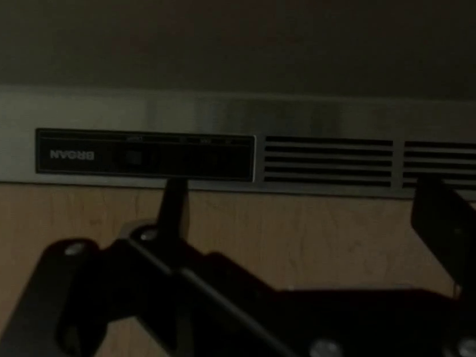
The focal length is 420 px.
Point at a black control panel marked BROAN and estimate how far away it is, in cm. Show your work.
Location: (95, 153)
Endpoints: (35, 151), (254, 158)
Apparent size = √((254 - 35)² + (158 - 151)²) = 219 px
True size ≈ 14.4 cm
Distance = focal length × true size / apparent size = 420 × 14.4 / 219 = 27.6 cm
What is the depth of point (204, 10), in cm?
18.7
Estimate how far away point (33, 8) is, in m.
0.192
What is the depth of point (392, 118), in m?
0.264
